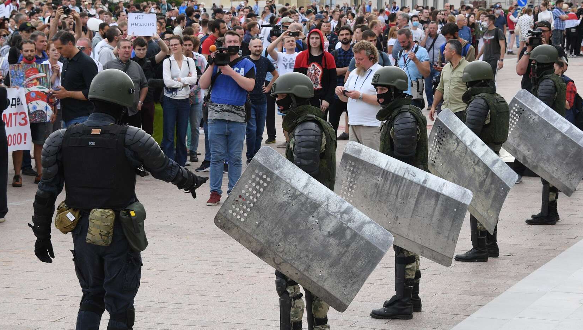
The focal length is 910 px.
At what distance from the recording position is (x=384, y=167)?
20.8ft

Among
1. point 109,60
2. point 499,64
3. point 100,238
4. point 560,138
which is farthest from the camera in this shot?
point 499,64

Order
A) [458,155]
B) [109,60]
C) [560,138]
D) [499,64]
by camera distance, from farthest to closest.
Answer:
[499,64] → [109,60] → [560,138] → [458,155]

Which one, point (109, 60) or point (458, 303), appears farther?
point (109, 60)

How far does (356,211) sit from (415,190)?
109 centimetres

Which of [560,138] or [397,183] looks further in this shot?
[560,138]

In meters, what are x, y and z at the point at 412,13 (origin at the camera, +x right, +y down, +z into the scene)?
(4.83, -6.05, 36.60)

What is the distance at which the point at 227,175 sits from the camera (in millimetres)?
12488

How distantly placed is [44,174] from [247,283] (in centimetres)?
263

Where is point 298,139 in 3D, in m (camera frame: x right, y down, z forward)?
(0.04, -0.16, 5.82)

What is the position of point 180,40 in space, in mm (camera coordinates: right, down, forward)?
(-1484, -1666, 12205)

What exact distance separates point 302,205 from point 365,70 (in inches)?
204

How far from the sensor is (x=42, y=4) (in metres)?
36.7

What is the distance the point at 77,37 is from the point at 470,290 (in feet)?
32.4

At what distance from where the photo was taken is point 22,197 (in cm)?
1110

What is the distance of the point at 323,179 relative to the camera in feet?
19.6

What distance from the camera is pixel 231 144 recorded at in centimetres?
1044

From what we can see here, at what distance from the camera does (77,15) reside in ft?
48.7

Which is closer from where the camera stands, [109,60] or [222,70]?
[222,70]

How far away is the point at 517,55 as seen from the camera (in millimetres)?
35286

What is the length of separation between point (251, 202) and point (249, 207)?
0.04 meters

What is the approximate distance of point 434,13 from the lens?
2907 centimetres

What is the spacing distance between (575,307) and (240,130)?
477 centimetres
